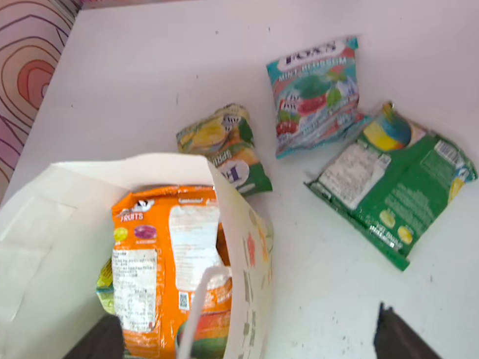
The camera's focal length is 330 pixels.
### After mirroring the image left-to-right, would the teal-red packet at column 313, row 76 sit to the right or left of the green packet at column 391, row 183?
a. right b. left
a. right

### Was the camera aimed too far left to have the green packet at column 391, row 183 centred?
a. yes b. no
a. yes

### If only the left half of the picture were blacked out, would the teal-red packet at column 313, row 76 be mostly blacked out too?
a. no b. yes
a. no

